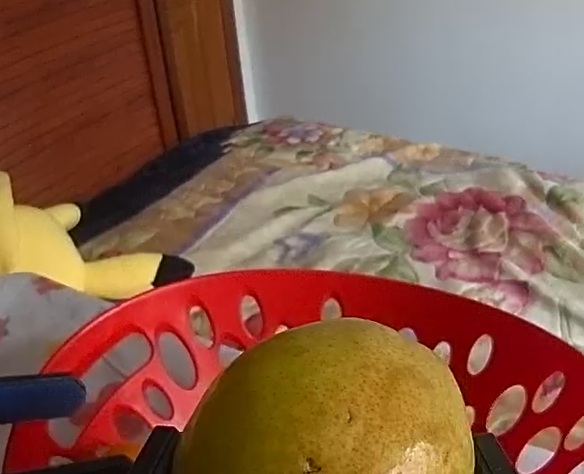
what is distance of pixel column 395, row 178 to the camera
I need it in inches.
approx. 43.2 inches
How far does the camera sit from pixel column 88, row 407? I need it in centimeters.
approx. 22.8 centimeters
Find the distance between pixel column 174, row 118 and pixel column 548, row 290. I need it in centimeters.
approx. 85.9 centimeters
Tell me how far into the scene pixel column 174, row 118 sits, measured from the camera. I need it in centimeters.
approx. 121.2 centimeters
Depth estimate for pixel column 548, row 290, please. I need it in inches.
approx. 30.5 inches
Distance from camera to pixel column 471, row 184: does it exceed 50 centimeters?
yes
